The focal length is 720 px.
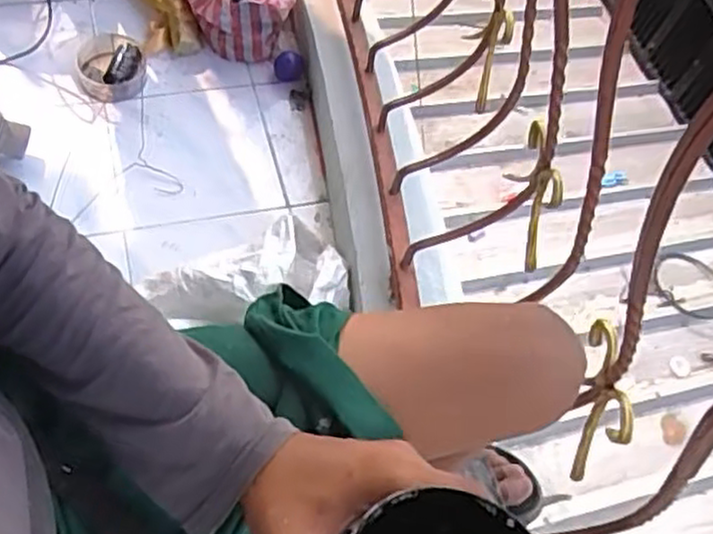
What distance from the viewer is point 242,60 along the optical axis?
1446mm

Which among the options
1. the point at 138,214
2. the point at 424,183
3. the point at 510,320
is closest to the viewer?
the point at 510,320

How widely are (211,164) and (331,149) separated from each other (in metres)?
0.236

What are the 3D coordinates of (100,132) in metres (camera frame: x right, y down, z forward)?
(-0.500, -0.262, 1.341)

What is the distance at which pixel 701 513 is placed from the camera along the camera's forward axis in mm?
2395

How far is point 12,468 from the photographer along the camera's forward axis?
15.68 inches

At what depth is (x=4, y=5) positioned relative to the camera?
1.458m

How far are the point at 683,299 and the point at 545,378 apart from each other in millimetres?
2435

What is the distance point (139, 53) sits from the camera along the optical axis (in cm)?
136.4

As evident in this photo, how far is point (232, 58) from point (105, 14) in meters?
0.315

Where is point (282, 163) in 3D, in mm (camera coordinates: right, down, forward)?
(-149, -207, 1433)

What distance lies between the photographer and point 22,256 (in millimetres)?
396

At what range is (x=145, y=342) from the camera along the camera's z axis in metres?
0.416

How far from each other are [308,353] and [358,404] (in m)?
0.045

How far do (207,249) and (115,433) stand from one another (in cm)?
84.1

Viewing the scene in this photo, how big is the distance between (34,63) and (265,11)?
0.482 meters

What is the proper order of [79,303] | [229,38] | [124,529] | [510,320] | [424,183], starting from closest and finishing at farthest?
[79,303] < [124,529] < [510,320] < [424,183] < [229,38]

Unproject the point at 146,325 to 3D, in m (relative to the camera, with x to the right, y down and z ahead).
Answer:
(-0.127, 0.036, 0.429)

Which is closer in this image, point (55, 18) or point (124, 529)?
point (124, 529)

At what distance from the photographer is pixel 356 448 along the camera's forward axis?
1.305 ft

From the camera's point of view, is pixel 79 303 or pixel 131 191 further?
pixel 131 191

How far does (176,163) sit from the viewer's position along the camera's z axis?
131.7 cm
